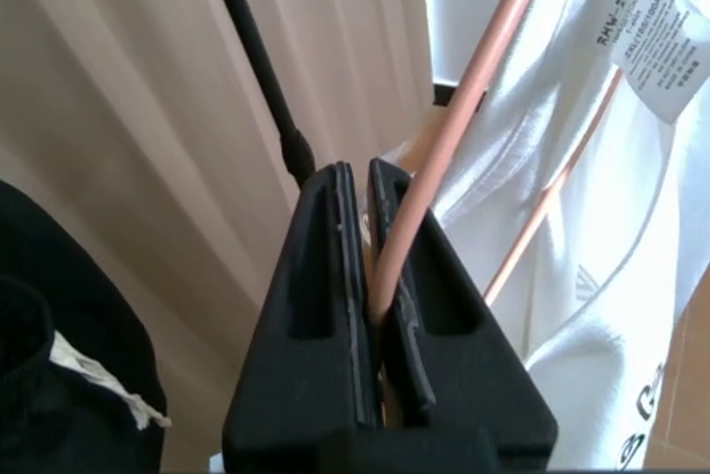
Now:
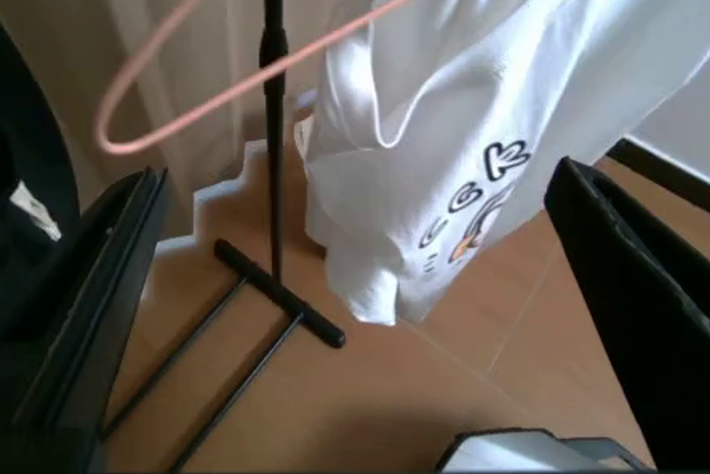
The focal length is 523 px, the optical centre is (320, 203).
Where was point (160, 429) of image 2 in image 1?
out of view
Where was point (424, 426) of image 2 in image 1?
out of view
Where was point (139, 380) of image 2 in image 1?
out of view
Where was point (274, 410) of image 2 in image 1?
out of view
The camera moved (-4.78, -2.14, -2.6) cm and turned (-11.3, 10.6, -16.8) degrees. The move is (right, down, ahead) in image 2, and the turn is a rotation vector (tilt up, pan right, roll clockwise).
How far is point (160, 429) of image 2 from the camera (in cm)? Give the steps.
In image 1: out of view, so can't triangulate
Estimated depth ≈ 110.0 cm
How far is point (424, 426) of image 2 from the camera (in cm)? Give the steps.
In image 1: out of view, so can't triangulate
Estimated depth ≈ 112.8 cm
